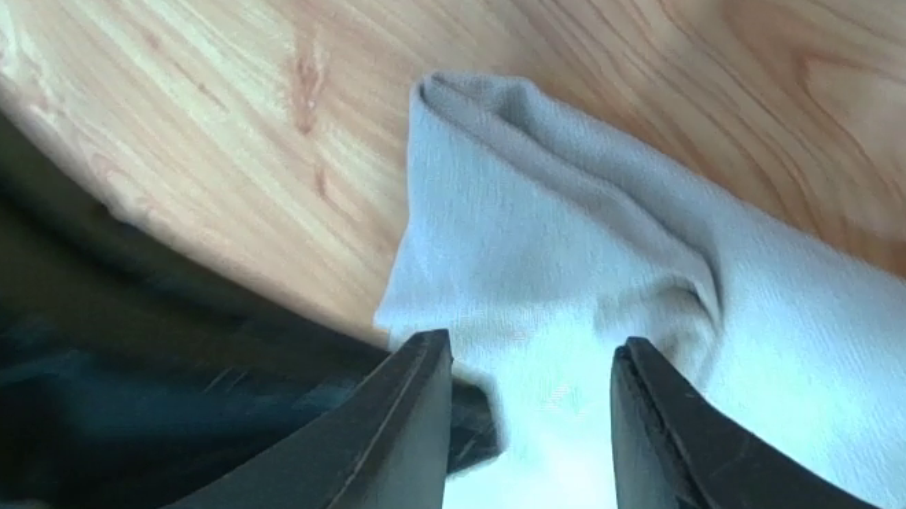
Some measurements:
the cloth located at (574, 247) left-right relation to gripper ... Right
